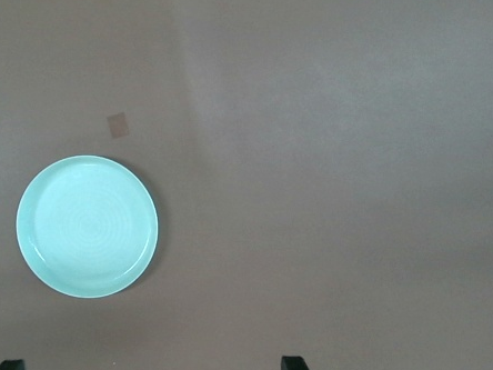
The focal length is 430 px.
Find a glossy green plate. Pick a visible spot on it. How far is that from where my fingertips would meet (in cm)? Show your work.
Where the fingertips would meet: pixel (156, 366), depth ≈ 16.4 cm
Glossy green plate: pixel (87, 216), depth ≈ 56.7 cm
Forward = object depth − fingertip depth = 56.7 − 16.4 = 40.3 cm
Right of the fingertips ≈ -11.6 cm
Down from the fingertips ≈ -4.6 cm
Straight-line distance = √(forward² + right² + down²) = √(40.3² + (-11.6)² + (-4.6)²) = 42.2 cm
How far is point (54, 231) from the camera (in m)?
0.570
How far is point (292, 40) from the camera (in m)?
0.541
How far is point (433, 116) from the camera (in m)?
0.538
